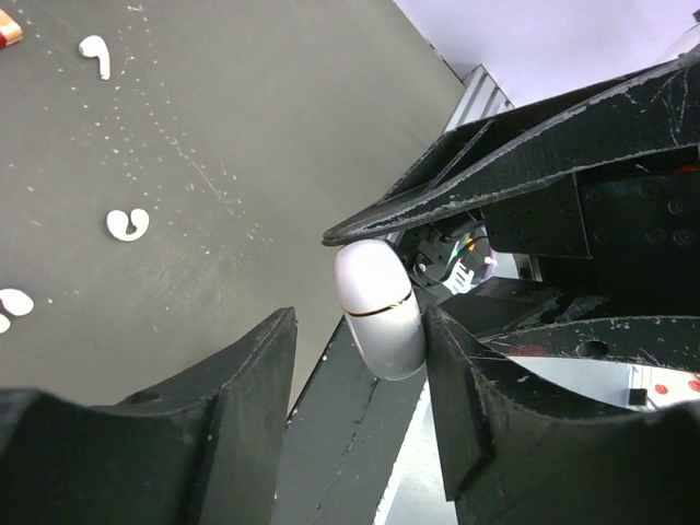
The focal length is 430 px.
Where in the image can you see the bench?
(273, 131)

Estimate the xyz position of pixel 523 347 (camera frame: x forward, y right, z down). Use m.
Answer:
(0.150, 0.059, 0.030)

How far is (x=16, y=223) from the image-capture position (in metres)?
0.279

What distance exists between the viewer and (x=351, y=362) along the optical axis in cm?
40.2

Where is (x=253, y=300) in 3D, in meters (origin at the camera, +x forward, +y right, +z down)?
(0.363, -0.087, 0.031)

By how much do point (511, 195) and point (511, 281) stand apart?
65 mm

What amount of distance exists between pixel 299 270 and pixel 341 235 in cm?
25.3

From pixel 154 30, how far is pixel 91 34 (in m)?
0.053

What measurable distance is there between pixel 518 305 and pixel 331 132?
1.147 ft

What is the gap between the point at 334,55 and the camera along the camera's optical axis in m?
0.493

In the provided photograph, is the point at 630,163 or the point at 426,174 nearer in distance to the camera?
the point at 630,163

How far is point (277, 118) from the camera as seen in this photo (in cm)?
42.3

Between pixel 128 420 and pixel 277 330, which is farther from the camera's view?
pixel 277 330

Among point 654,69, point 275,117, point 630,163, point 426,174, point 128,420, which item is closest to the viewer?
point 128,420

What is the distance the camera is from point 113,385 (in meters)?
0.289

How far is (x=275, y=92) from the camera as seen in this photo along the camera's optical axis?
430 millimetres

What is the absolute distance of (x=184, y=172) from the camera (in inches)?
13.95

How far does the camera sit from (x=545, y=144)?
126 mm
